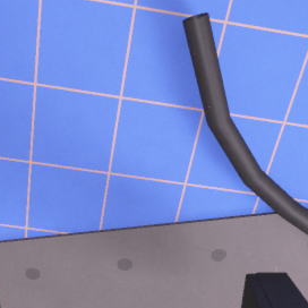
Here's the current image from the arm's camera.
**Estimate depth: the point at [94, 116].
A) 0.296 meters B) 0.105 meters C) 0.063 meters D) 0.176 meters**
B) 0.105 meters

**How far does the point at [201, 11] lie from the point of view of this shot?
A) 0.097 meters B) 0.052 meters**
A) 0.097 meters

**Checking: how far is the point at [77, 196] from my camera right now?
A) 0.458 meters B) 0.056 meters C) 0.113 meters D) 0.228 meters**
C) 0.113 meters

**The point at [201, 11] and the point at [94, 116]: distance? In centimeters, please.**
3.3 centimeters

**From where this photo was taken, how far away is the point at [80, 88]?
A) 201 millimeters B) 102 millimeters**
B) 102 millimeters

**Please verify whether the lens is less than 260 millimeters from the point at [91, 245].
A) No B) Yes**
B) Yes

